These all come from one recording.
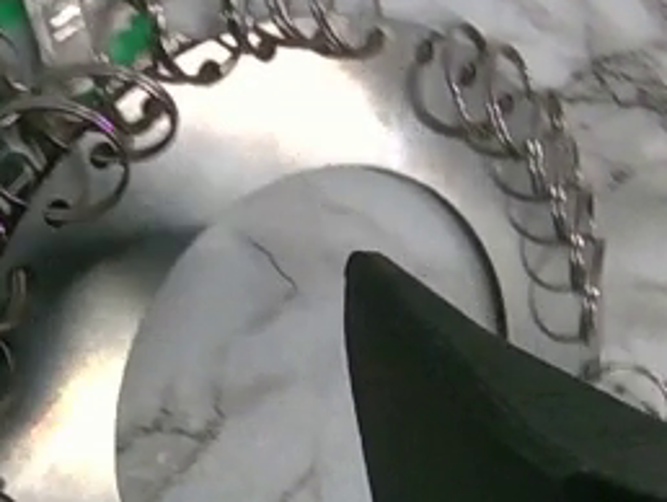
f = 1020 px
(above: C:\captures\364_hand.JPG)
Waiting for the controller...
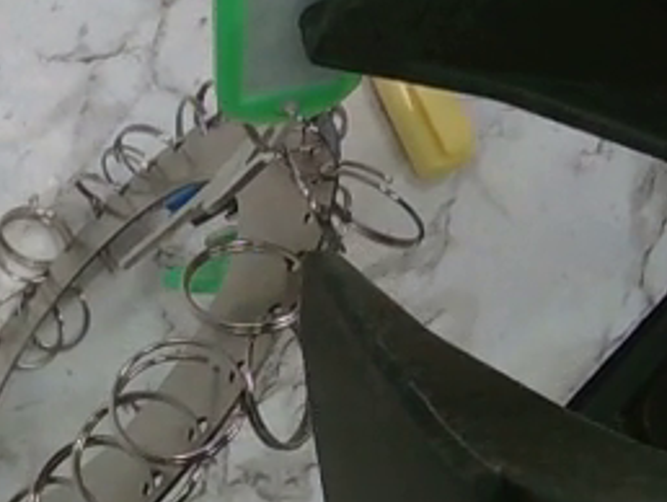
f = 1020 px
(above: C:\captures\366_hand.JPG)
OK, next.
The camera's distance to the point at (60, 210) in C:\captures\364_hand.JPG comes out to 15.6 cm.
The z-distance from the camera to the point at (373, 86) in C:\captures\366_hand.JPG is 36.8 cm.
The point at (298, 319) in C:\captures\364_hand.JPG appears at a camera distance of 19.0 cm.
